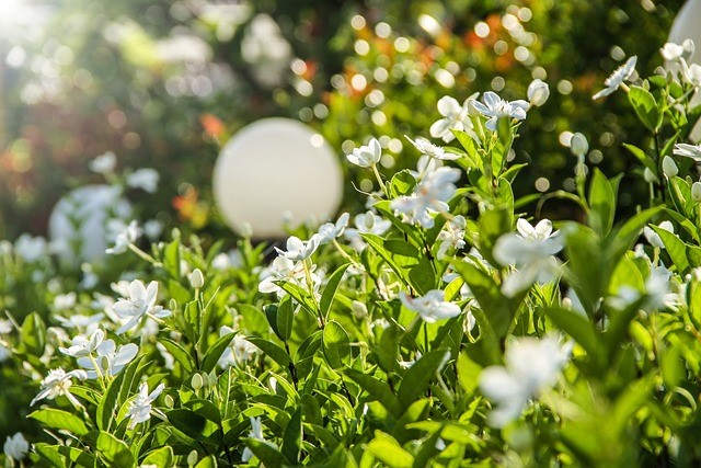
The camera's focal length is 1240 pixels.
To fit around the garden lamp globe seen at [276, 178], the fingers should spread 0.215 meters.
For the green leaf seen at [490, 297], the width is 0.025 meters.
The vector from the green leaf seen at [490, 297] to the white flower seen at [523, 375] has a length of 0.142 meters.
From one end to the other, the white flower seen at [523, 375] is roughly 0.044 meters.
